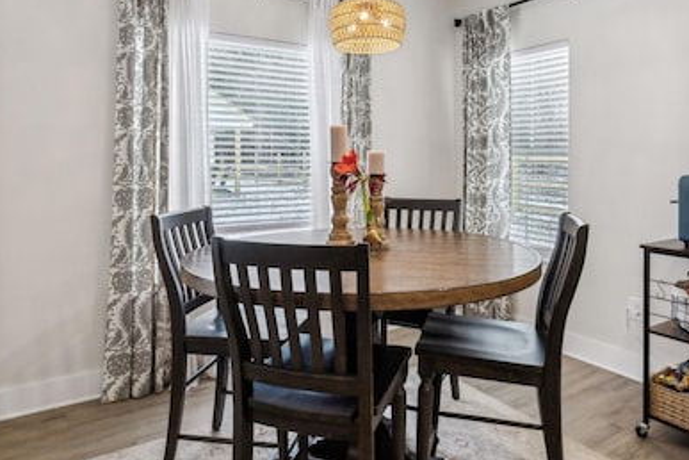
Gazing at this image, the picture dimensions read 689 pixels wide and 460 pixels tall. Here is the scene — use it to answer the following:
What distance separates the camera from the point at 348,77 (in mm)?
3583

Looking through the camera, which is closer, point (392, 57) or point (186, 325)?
point (186, 325)

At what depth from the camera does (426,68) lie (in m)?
4.06

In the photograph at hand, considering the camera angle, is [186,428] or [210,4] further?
[210,4]

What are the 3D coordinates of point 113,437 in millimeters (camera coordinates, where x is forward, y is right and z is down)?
(2559, -1044, 927)

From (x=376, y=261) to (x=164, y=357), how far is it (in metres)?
1.61

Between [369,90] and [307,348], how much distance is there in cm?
223

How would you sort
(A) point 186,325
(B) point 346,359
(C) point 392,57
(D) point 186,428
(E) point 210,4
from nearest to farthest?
(B) point 346,359 → (A) point 186,325 → (D) point 186,428 → (E) point 210,4 → (C) point 392,57

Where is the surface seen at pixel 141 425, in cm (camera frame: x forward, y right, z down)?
(266, -95, 91)

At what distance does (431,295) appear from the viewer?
1.52 m

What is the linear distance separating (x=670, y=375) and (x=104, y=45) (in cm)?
327

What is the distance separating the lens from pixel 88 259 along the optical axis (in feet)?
9.54

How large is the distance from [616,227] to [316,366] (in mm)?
2442

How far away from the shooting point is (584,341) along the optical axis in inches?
136

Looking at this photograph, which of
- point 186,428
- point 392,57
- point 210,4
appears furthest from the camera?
point 392,57

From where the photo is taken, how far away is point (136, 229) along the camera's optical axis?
2889 millimetres

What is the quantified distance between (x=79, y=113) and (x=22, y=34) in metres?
0.44

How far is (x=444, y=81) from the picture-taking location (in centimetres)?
415

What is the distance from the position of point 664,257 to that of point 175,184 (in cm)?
273

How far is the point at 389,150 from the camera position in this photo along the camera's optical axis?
395 cm

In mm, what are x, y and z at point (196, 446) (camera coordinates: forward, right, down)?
(2445, -637, 926)

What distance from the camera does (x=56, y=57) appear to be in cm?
272
